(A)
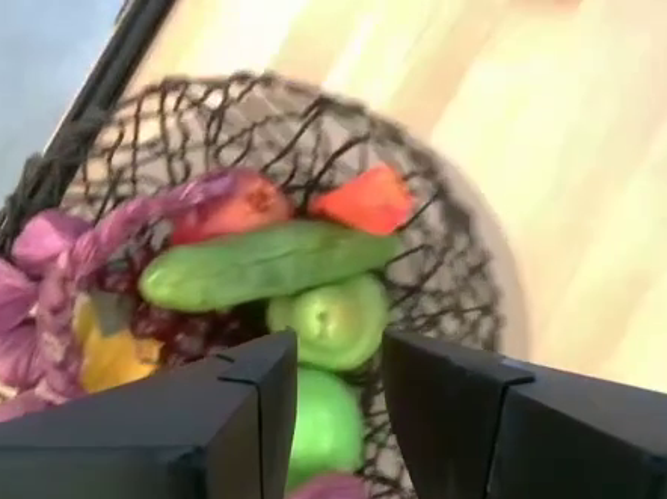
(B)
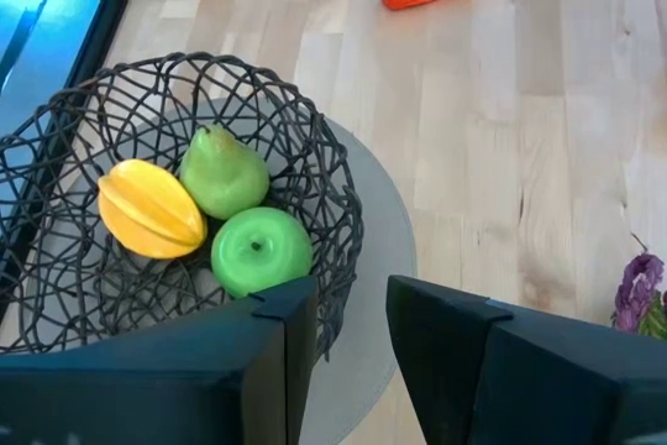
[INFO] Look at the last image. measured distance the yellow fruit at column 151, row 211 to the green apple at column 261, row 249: 10.4 cm
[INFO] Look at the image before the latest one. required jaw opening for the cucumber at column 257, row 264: 4.0 cm
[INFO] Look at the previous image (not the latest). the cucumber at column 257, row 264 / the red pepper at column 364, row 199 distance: 6.6 cm
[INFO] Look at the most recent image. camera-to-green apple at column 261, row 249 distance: 31.3 cm
